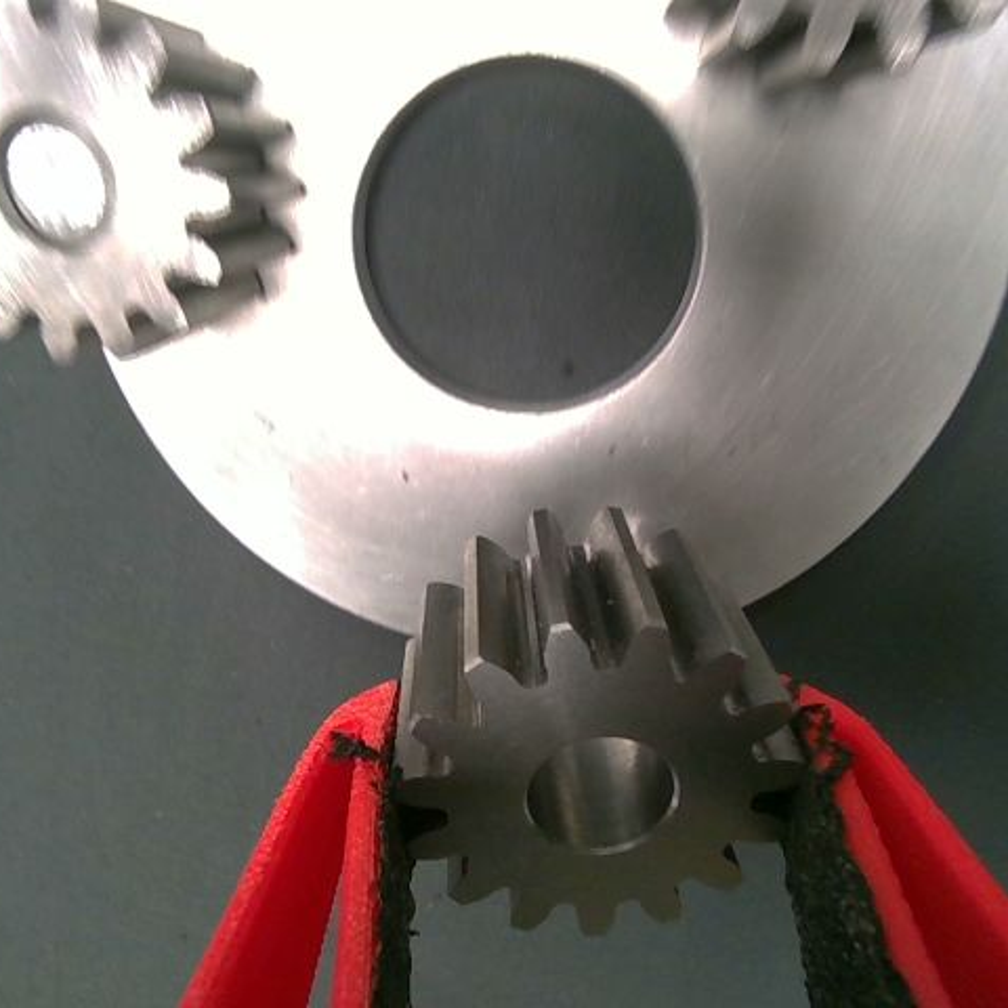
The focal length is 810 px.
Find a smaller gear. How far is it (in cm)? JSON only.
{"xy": [586, 645], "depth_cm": 7.5}
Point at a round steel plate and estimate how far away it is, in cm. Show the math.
Location: (864, 200)
Edge pixels: (244, 316), (996, 316)
Span in pixels = 996 - 244 = 752 px
Actual span ≈ 11.2 cm
Depth = focal length · actual span / span in pixels = 810 · 11.2 / 752 = 12.1 cm
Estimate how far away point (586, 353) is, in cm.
12.9
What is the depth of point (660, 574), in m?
0.09
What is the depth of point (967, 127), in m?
0.11
